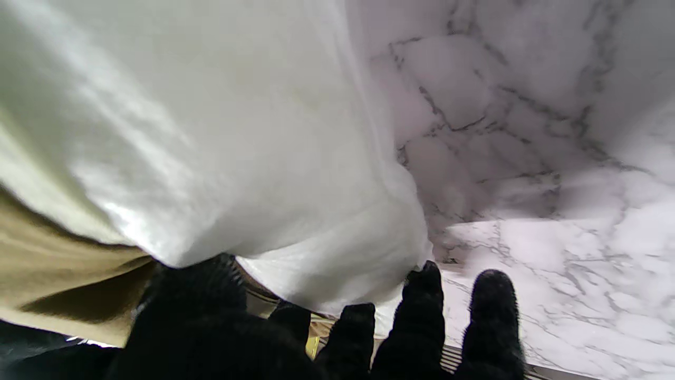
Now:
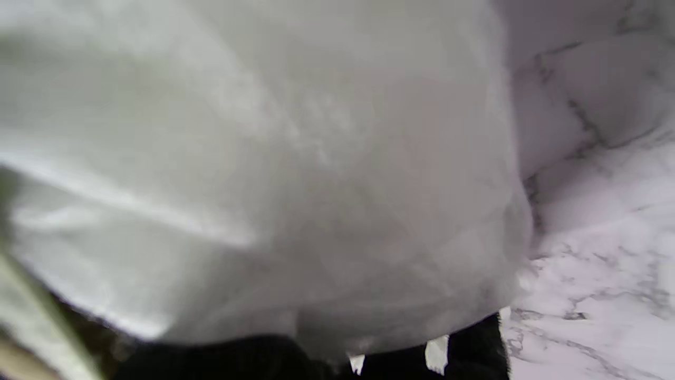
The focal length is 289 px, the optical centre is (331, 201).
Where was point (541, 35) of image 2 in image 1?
[390, 26]
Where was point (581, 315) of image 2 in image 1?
[453, 260]
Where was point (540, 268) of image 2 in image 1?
hidden
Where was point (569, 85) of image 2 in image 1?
[417, 73]
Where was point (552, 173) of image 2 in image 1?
[416, 147]
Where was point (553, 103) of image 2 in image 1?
[408, 87]
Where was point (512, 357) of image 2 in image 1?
hidden
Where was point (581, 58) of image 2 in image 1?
[423, 51]
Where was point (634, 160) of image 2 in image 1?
[472, 142]
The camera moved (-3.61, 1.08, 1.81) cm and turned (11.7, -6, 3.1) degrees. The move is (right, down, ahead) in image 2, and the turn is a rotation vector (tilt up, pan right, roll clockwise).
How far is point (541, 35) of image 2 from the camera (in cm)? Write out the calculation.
In image 1: (390, 26)
Lens distortion: small
Corrected for the turn = (390, 26) rotated by (-11.7, 6, -3.1) degrees = (408, 92)
Shift in x = 408 − 541 = -133 px
Pixels from centre = 408 − 331 = 77 px
Depth = (focal length × move right − pixels from centre × move ahead) / shift = (289 × (-3.61) − 77 × 1.81) / (-133) = (-1043.29 − 139.37) / (-133) = -1182.66 / (-133) = 8.9 cm
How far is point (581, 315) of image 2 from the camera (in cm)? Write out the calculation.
In image 1: (453, 260)
Lens distortion: small
Corrected for the turn = (453, 260) rotated by (-11.7, 6, -3.1) degrees = (505, 322)
Shift in x = 505 − 581 = -76 px
Pixels from centre = 505 − 331 = 174 px
Depth = (focal length × move right − pixels from centre × move ahead) / shift = (289 × (-3.61) − 174 × 1.81) / (-76) = (-1043.29 − 314.94) / (-76) = -1358.23 / (-76) = 17.9 cm
